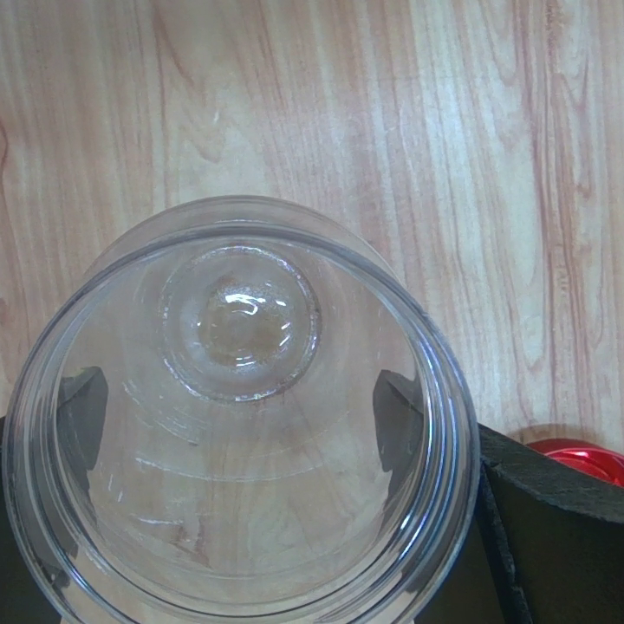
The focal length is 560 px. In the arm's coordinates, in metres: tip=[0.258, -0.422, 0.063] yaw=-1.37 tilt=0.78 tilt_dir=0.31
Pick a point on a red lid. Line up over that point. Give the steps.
Red lid: pixel (584, 451)
Going straight down, the gripper lands at: (257, 357)
Gap right in the picture ~ 0.111 m
Gap up in the picture ~ -0.029 m
Picture right, in the arm's axes = (cos(yaw), sin(yaw)) = (cos(-1.37), sin(-1.37)) = (0.199, -0.980)
Picture up, in the arm's axes = (-sin(yaw), cos(yaw)) = (0.980, 0.199)
Move = gap right * picture right + gap up * picture up = 0.111 * (0.199, -0.980) + (-0.029) * (0.980, 0.199) = (-0.006, -0.115) m
New position = tip + move = (0.258, -0.422) + (-0.006, -0.115) = (0.252, -0.537) m
Length of the move = sqrt((-0.006)**2 + (-0.115)**2) = 0.115 m
Lined up to begin with (within 0.02 m)? 0.115 >= 0.02, so no
